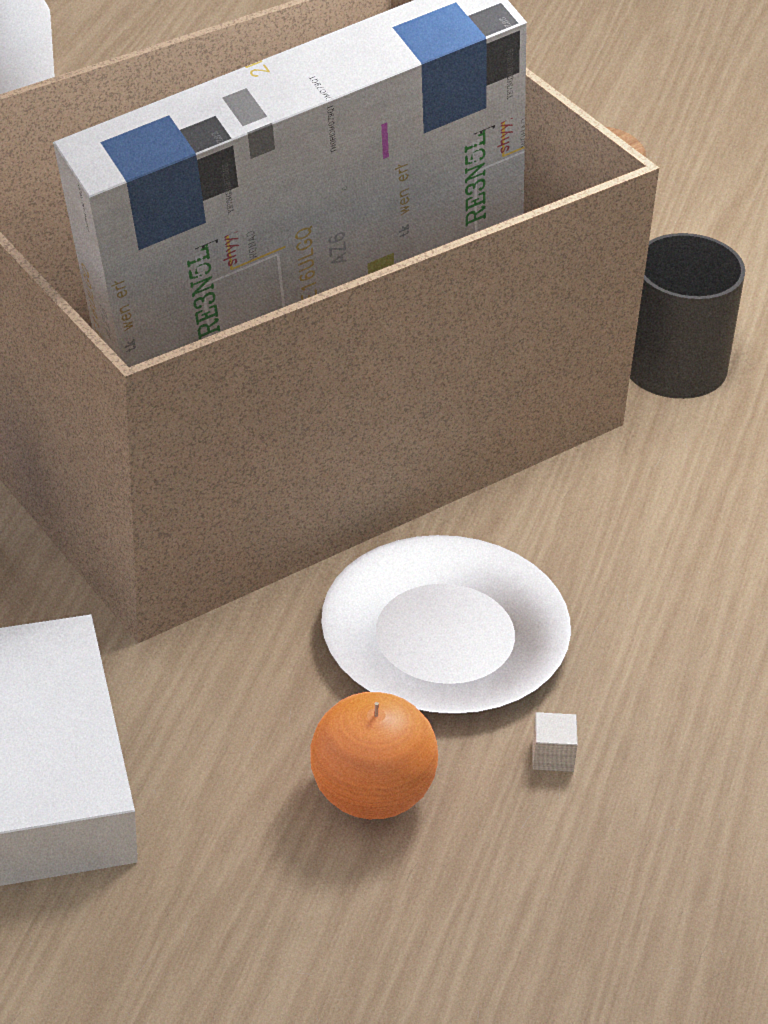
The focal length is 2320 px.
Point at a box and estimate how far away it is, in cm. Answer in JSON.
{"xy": [298, 173], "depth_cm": 139.9}
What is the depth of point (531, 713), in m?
1.448
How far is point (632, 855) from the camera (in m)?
1.368
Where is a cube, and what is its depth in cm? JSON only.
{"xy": [554, 742], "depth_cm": 139.7}
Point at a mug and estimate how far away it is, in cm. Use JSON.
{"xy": [685, 325], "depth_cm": 163.6}
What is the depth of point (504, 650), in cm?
148.2
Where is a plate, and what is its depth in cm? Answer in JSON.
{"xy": [446, 623], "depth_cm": 149.8}
